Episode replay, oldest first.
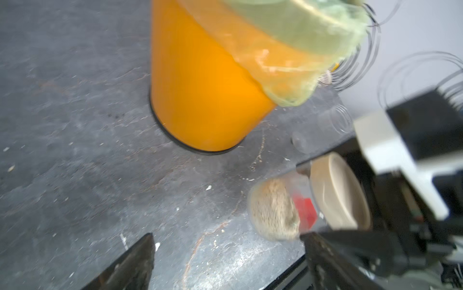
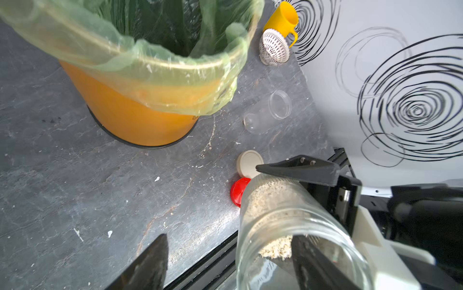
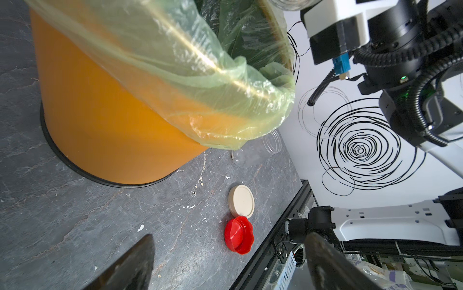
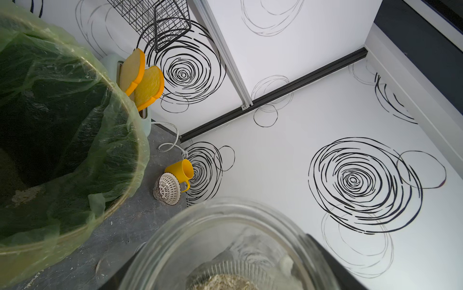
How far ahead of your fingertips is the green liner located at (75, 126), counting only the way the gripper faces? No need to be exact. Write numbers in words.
Nineteen centimetres.
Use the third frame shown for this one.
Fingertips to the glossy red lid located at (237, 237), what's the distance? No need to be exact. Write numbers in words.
Thirty-three centimetres.
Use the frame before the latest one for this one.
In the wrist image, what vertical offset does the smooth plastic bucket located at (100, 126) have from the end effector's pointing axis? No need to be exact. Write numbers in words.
Four centimetres up.
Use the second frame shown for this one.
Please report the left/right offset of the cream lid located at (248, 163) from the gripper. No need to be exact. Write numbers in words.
Five centimetres right.
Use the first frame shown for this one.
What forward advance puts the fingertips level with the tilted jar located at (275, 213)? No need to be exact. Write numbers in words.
Eight centimetres.
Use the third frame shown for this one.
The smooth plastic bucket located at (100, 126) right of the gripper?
No.
